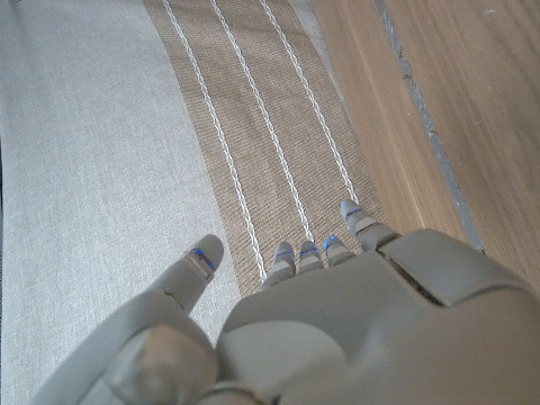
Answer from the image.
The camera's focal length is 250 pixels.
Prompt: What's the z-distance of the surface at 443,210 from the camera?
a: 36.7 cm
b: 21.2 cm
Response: b: 21.2 cm

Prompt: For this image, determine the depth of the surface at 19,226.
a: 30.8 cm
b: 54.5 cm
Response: b: 54.5 cm

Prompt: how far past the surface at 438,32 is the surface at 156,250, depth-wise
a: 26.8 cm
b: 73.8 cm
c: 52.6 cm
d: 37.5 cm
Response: d: 37.5 cm

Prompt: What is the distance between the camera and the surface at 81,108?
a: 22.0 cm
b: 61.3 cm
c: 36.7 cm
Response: b: 61.3 cm

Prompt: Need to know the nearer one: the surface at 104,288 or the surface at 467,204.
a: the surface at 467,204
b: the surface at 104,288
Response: a: the surface at 467,204

